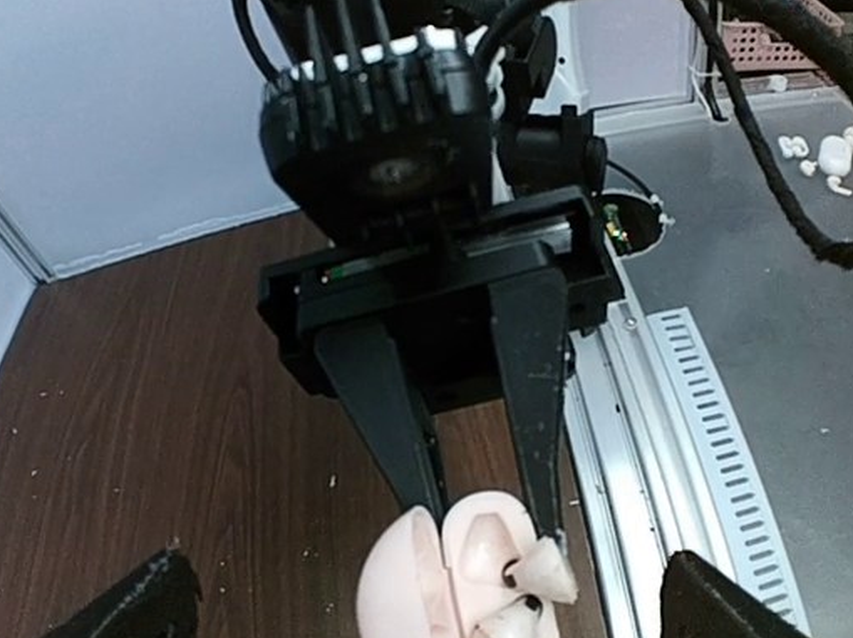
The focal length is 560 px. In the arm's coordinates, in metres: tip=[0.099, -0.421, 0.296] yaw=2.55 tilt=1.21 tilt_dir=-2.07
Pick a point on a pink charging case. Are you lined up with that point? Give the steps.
Pink charging case: pixel (431, 583)
Spot straight below the gripper: (439, 602)
Error right in the picture ≈ -0.001 m
Error up in the picture ≈ 0.004 m
Picture right, in the arm's axes = (cos(yaw), sin(yaw)) = (cos(2.55), sin(2.55)) = (-0.830, 0.558)
Picture up, in the arm's axes = (-sin(yaw), cos(yaw)) = (-0.558, -0.830)
Move = error right × picture right + error up × picture up = -0.001 × (-0.830, 0.558) + 0.004 × (-0.558, -0.830) = (-0.001, -0.004) m
Goal = tip + move = (0.099, -0.421) + (-0.001, -0.004) = (0.098, -0.425) m
Distance to move = √((-0.001)² + (-0.004)²) = 0.004 m
Lined up (within 0.02 m)? 0.004 < 0.02, so yes
